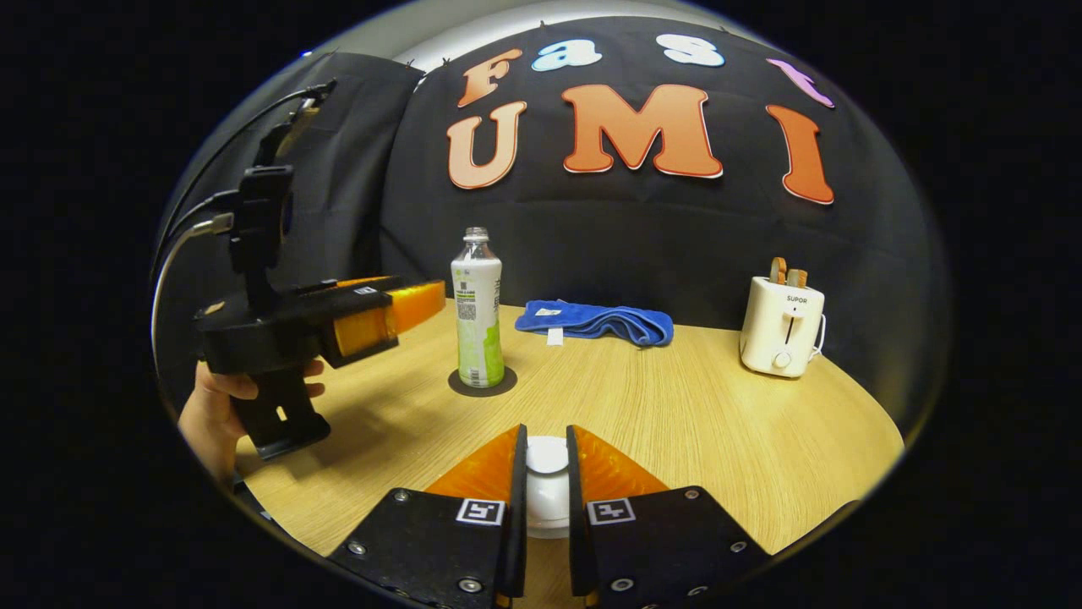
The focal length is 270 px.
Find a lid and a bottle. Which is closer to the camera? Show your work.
Lid: pixel (548, 461), depth ≈ 11.1 cm
Bottle: pixel (478, 309), depth ≈ 30.9 cm
Compare the depths: 11.1 < 30.9
Closer to the camera: lid
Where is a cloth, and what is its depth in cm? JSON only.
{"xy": [596, 321], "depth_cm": 53.1}
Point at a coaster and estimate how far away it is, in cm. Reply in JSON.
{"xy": [483, 392], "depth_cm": 32.9}
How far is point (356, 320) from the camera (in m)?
0.139
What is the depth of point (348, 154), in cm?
66.0
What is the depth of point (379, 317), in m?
0.154
